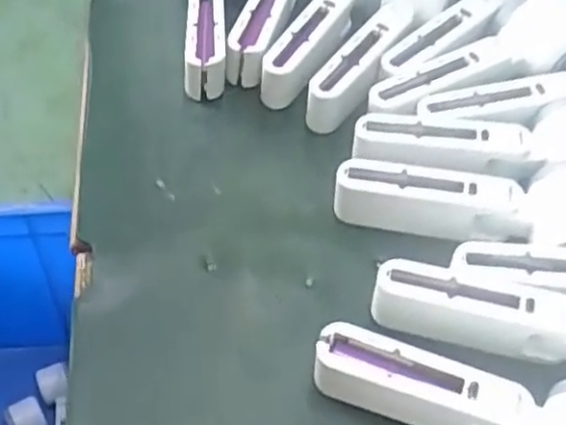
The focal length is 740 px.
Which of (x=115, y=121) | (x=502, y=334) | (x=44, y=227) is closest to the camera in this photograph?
(x=502, y=334)

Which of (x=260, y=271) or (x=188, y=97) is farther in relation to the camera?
(x=188, y=97)

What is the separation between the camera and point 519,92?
0.50 m

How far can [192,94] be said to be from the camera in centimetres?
52.7

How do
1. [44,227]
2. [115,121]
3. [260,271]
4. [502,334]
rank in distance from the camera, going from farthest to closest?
[44,227] > [115,121] > [260,271] > [502,334]

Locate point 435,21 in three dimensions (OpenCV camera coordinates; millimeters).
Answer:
(104, -133, 538)

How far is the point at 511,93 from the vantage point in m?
0.50

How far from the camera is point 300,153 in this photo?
510mm

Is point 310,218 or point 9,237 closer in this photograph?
point 310,218

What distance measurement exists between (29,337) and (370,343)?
887 millimetres

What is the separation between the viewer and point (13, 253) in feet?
3.18

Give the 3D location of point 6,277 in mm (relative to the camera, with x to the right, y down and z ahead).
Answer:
(-391, 92, 997)

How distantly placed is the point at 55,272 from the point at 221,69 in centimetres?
58.9

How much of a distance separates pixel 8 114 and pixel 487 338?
135.4cm

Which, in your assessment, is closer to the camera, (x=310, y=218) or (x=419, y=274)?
(x=419, y=274)

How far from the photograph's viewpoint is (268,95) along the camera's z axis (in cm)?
52.3

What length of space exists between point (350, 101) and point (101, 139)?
0.17 metres

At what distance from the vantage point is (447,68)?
0.51 m

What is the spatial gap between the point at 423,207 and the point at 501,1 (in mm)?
189

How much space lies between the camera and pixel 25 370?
112.7 cm

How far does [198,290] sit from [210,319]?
0.070 feet

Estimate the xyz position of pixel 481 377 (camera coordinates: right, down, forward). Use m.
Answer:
(0.095, 0.080, 0.376)

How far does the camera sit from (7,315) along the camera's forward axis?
3.449ft
